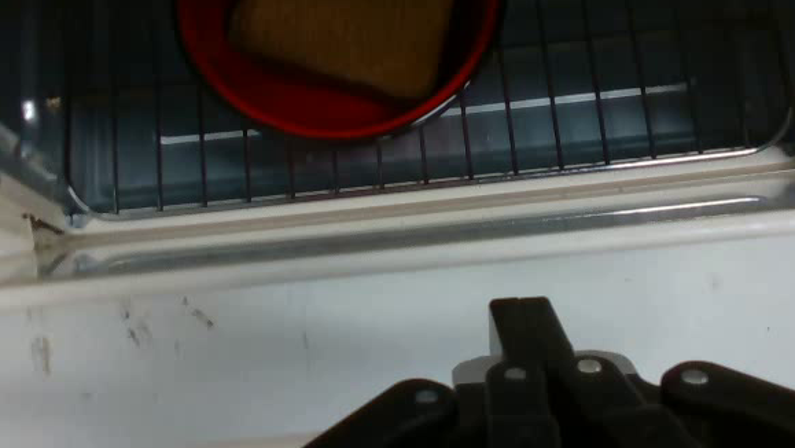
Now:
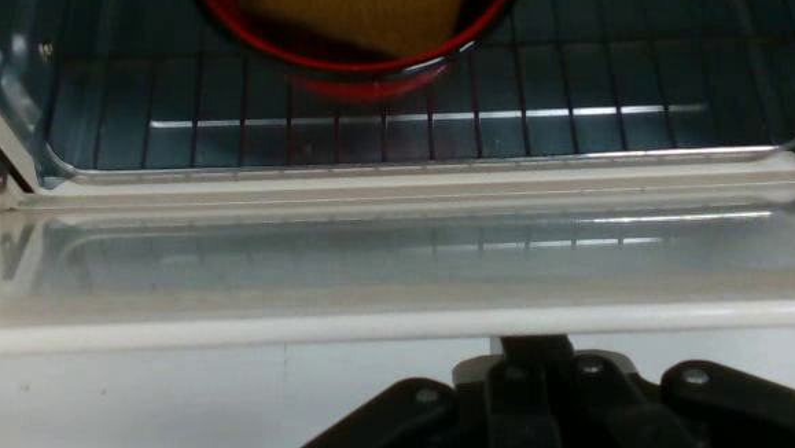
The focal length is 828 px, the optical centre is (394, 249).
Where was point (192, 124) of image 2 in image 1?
[199, 138]
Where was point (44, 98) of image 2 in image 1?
[60, 144]
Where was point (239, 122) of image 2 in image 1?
[242, 133]
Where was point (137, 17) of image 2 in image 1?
[132, 25]
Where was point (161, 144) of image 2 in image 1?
[173, 161]
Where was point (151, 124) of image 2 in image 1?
[161, 141]
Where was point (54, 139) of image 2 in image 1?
[74, 176]
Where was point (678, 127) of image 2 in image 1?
[655, 111]
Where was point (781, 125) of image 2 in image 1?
[755, 117]
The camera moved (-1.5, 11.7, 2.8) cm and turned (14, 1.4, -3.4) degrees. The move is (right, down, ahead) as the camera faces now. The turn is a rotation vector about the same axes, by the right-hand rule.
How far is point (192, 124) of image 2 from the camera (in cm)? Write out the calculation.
Same point in image 1: (199, 138)
Lens distortion: small
With the camera's turn undone = (199, 138) rotated by (-14, -1.4, 3.4) degrees = (179, 329)
Parallax in y = 329 - 124 = 205 px
Pixels from centre = 329 - 249 = 80 px
Depth = (focal length * move down - pixels from centre * move ahead) / parallax = (828 * 11.7 - 80 * 2.8) / 205 = (9687.6 - 224) / 205 = 9463.6 / 205 = 46.2 cm
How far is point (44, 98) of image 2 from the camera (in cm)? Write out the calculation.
Same point in image 1: (60, 144)
Lens distortion: small
With the camera's turn undone = (60, 144) rotated by (-14, -1.4, 3.4) degrees = (38, 327)
Parallax in y = 327 - 98 = 229 px
Pixels from centre = 327 - 249 = 78 px
Depth = (focal length * move down - pixels from centre * move ahead) / parallax = (828 * 11.7 - 78 * 2.8) / 229 = (9687.6 - 218.4) / 229 = 9469.2 / 229 = 41.4 cm
